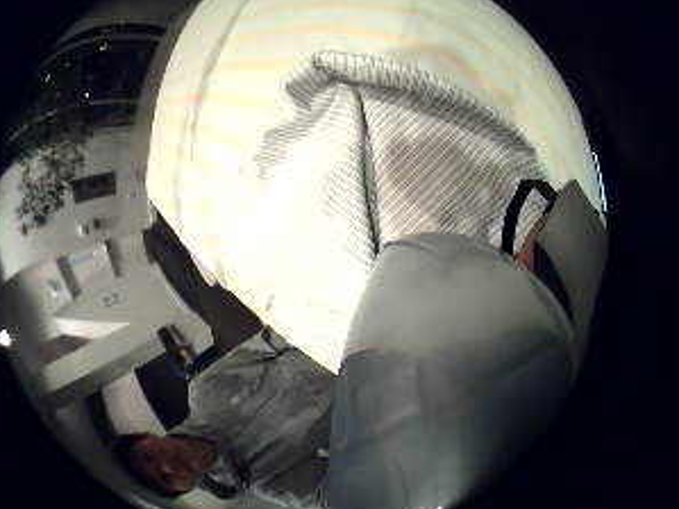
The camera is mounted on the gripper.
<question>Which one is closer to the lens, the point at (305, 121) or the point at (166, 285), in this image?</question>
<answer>The point at (305, 121).</answer>
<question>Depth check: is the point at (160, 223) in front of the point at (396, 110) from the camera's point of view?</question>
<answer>No.</answer>
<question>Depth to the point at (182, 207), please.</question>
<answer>1.0ft.</answer>
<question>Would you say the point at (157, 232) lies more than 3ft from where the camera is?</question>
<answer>Yes.</answer>
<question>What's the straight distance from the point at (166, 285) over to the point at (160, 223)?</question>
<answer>3.4ft.</answer>
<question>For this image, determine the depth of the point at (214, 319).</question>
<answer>5.8ft.</answer>
